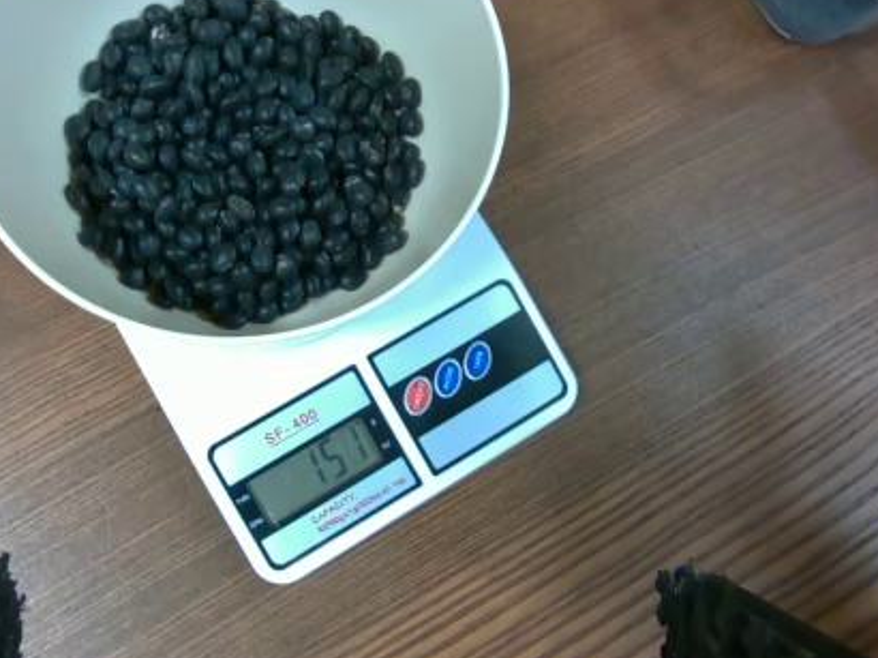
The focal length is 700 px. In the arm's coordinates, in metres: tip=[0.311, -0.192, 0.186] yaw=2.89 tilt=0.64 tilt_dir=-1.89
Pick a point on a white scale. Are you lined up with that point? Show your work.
White scale: at (335, 427)
Spot straight below the gripper: (329, 528)
Error right in the picture ≈ 0.001 m
Error up in the picture ≈ 0.039 m
Picture right, in the arm's axes = (cos(yaw), sin(yaw)) = (cos(2.89), sin(2.89)) = (-0.969, 0.249)
Picture up, in the arm's axes = (-sin(yaw), cos(yaw)) = (-0.249, -0.969)
Move = error right × picture right + error up × picture up = 0.001 × (-0.969, 0.249) + 0.039 × (-0.249, -0.969) = (-0.011, -0.038) m
Goal = tip + move = (0.311, -0.192) + (-0.011, -0.038) = (0.300, -0.230) m
Length of the move = √((-0.011)² + (-0.038)²) = 0.040 m
Lined up (within 0.02 m)? 0.040 ≥ 0.02, so no
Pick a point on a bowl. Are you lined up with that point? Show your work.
Bowl: at (39, 16)
Spot straight below the gripper: (329, 528)
Error right in the picture ≈ -0.102 m
Error up in the picture ≈ 0.169 m
Picture right, in the arm's axes = (cos(yaw), sin(yaw)) = (cos(2.89), sin(2.89)) = (-0.969, 0.249)
Picture up, in the arm's axes = (-sin(yaw), cos(yaw)) = (-0.249, -0.969)
Move = error right × picture right + error up × picture up = -0.102 × (-0.969, 0.249) + 0.169 × (-0.249, -0.969) = (0.057, -0.189) m
Goal = tip + move = (0.311, -0.192) + (0.057, -0.189) = (0.368, -0.381) m
Length of the move = √(0.057² + (-0.189)²) = 0.197 m
Lined up (within 0.02 m)? 0.197 ≥ 0.02, so no
